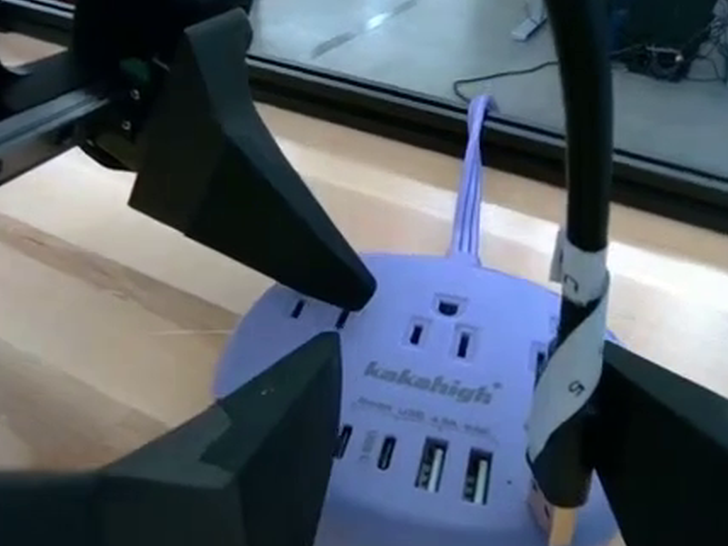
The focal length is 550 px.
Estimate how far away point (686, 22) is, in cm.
242.0
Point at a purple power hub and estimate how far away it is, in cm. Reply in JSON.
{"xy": [443, 342], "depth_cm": 15.1}
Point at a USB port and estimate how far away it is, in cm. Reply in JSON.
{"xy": [432, 461], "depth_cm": 12.5}
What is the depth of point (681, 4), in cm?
238.3
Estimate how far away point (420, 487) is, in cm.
12.1
